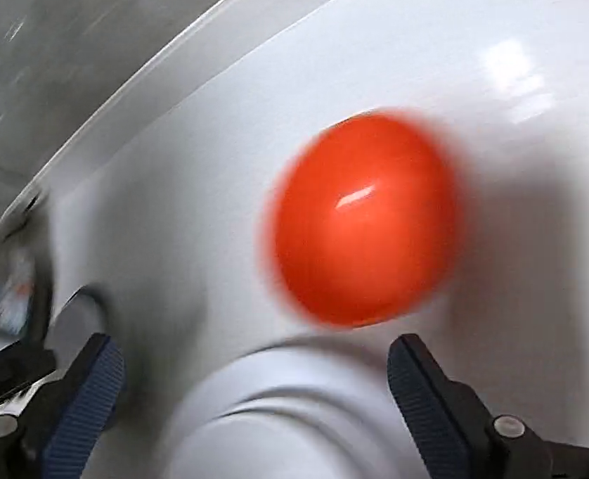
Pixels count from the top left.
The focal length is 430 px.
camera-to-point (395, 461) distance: 7 inches
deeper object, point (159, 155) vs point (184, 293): point (159, 155)
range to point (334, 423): 7 inches
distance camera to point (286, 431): 7 inches
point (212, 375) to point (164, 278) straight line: 5 inches
